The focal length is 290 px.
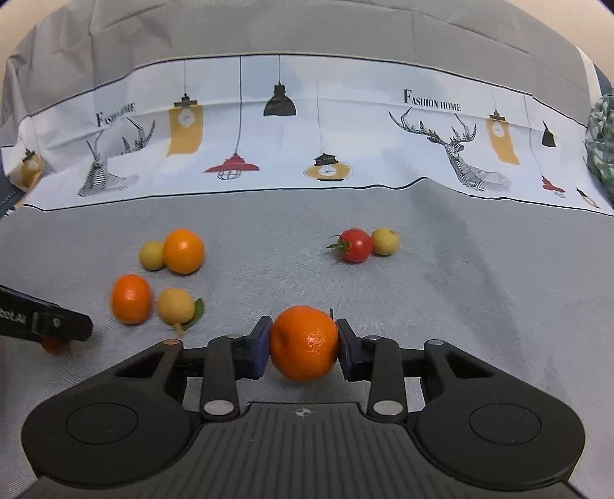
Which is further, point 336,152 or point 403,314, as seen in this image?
point 336,152

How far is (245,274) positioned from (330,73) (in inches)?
15.84

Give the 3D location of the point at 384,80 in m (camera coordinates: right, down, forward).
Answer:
(0.145, -0.322, 0.437)

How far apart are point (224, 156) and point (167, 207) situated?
0.139 meters

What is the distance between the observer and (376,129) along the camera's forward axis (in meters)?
0.446

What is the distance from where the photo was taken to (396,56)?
41.6cm

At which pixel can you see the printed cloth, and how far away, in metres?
(307, 126), 0.441 metres

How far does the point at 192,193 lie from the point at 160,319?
0.196 m

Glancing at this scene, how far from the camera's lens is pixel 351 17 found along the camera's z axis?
37.7 centimetres

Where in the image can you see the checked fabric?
(602, 142)

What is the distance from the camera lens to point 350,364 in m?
0.095

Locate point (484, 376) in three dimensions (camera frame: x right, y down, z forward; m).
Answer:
(0.052, 0.035, 0.067)

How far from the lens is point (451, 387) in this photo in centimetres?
6.0

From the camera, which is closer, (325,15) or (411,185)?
(411,185)

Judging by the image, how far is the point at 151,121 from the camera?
0.401 meters

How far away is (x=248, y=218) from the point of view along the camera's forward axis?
11.53 inches

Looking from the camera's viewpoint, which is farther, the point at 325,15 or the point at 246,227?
the point at 325,15

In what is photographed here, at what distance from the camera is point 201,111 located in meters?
0.422

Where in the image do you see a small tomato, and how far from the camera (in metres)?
(356, 245), 0.237 metres

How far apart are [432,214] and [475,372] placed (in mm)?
250
